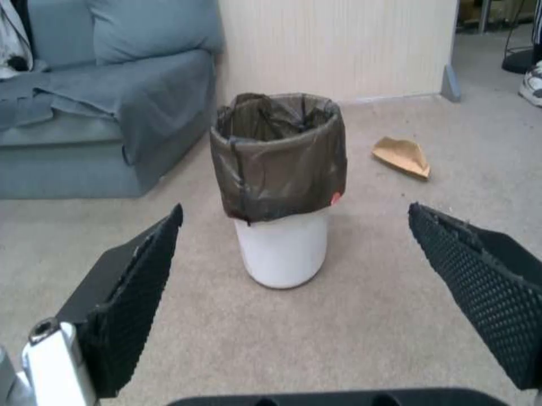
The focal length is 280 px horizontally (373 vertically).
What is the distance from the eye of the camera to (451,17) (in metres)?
1.360

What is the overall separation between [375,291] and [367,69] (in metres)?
1.207

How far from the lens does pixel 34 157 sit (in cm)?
99.5

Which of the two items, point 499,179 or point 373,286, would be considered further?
point 499,179

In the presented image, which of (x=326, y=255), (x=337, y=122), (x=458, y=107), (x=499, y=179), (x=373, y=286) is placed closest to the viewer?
(x=337, y=122)

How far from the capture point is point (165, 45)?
1.400 metres

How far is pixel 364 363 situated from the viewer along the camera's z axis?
1.549 feet

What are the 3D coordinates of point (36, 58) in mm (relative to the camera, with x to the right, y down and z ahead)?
(-1330, -628, 1552)

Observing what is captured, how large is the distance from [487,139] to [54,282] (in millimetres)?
1434

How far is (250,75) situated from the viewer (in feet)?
5.290

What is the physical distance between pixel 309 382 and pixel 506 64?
194.8 centimetres

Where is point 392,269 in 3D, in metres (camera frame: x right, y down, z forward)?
(0.269, 0.107, 0.612)

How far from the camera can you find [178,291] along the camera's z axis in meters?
0.653

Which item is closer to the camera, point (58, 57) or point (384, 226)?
point (384, 226)

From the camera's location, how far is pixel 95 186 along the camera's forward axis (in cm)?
101.0

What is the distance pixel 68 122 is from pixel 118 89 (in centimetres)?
18.0

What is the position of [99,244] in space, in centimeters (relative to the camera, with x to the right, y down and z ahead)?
(-51.0, 8.7, 82.0)

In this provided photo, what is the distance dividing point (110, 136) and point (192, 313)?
543 millimetres

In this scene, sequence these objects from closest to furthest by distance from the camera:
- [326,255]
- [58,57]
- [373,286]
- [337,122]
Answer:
[337,122], [373,286], [326,255], [58,57]

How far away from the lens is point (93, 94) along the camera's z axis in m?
0.843

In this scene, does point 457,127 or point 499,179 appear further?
point 457,127

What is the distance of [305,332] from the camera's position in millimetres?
536

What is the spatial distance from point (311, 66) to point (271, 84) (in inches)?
9.48
